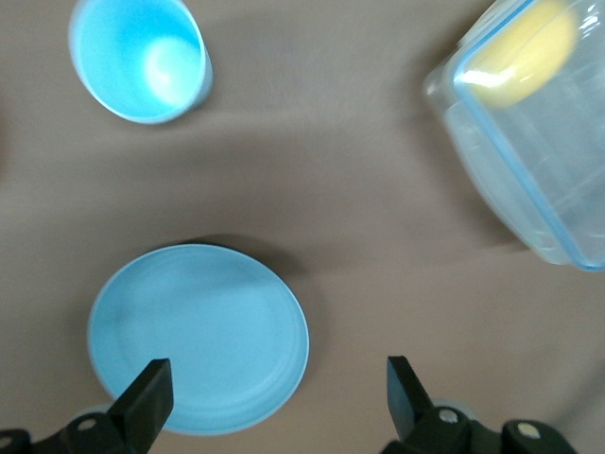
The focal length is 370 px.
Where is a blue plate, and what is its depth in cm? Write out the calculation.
Pixel: (198, 336)
Edge pixels: (107, 283), (292, 393)
Apparent size = sqrt((292 - 107)^2 + (393 - 283)^2) = 215 px
Actual size: about 20.3 cm
Depth = focal length * actual size / apparent size = 370 * 20.3 / 215 = 34.9 cm
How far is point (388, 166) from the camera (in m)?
0.324
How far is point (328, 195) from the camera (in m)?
0.329
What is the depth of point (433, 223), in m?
0.341
